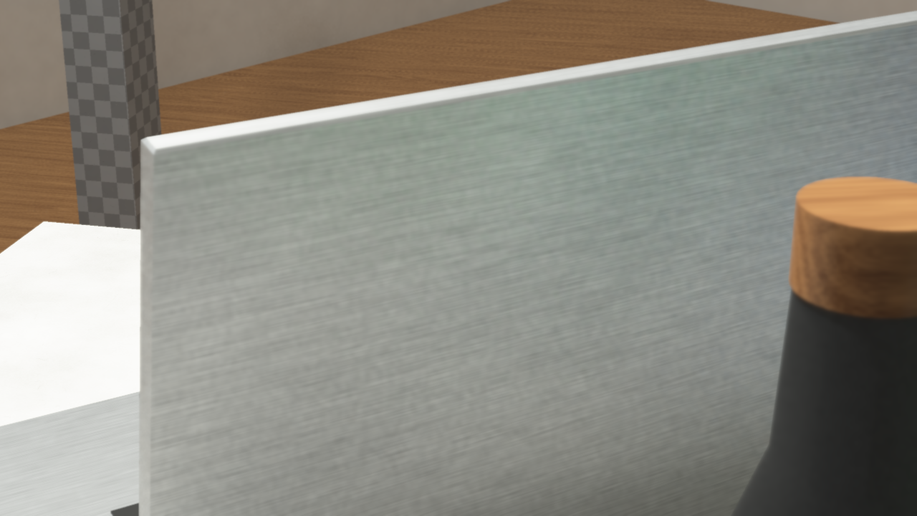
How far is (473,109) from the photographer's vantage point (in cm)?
41.5

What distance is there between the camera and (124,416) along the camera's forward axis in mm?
679

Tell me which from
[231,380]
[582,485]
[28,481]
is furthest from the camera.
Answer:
[28,481]

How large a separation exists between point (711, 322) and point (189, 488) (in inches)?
7.38

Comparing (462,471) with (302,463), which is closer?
(302,463)

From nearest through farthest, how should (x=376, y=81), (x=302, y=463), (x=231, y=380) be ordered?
(x=231, y=380)
(x=302, y=463)
(x=376, y=81)

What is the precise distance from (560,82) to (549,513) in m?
0.166

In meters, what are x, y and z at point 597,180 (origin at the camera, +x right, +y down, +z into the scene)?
(0.041, -0.023, 0.455)

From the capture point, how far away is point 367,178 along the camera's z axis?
40.7cm

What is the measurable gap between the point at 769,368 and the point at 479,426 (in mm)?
126

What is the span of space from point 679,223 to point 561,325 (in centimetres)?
4.9

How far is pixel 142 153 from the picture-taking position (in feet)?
1.228

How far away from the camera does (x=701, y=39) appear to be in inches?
170.54

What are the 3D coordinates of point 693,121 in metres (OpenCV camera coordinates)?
(0.070, -0.041, 0.464)

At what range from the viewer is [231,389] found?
0.419 meters

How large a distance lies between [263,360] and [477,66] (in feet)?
12.020

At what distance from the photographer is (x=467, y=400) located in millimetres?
473

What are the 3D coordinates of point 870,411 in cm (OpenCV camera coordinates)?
(7.7, 2.9, 28.9)

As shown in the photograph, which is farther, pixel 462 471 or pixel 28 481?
pixel 28 481

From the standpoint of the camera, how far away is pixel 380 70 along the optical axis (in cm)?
400.0

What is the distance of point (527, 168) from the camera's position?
43.7 centimetres

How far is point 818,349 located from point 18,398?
0.512 metres
